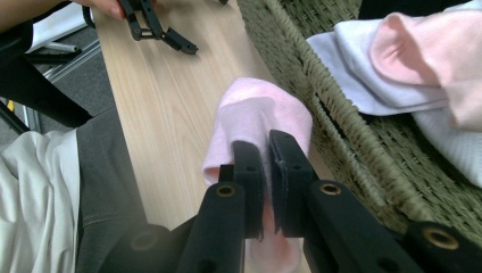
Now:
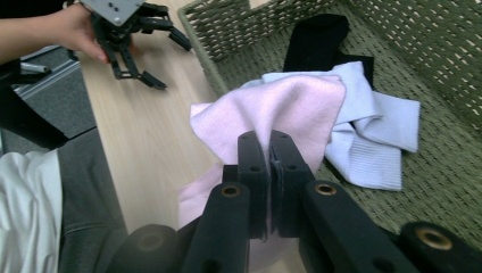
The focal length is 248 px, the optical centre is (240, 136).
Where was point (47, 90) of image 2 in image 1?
[78, 70]
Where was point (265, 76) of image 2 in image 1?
[339, 27]
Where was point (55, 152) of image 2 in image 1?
[74, 132]
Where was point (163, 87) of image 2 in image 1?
[193, 49]
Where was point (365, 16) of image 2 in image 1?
out of view
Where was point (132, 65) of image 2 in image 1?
[154, 19]
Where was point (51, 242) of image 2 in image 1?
[68, 235]
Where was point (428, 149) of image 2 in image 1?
out of view
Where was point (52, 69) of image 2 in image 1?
[82, 49]
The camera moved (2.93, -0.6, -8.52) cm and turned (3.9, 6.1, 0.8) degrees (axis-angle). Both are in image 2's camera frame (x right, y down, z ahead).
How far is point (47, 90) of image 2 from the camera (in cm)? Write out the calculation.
Same point in image 1: (78, 70)
Lens distortion: small
With the camera's turn undone = (78, 70) rotated by (-3.9, -6.1, -0.8) degrees = (40, 86)
Parallax in x = 40 − 47 = -7 px, too small to triangulate
Estimated depth ≈ 135.2 cm
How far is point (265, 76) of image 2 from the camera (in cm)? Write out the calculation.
Same point in image 1: (339, 27)
Lens distortion: small
With the camera's turn undone = (339, 27) rotated by (-3.9, -6.1, -0.8) degrees = (306, 49)
Parallax in x = 306 − 265 = 41 px
Pixels from centre = 306 − 240 = 66 px
Depth = (focal length × move right − pixels from centre × move ahead) ÷ parallax = (248 × 2.93 − 66 × (-8.52)) ÷ 41 = (726.64 − (-562.32)) ÷ 41 = 1288.96 ÷ 41 = 31.4 cm
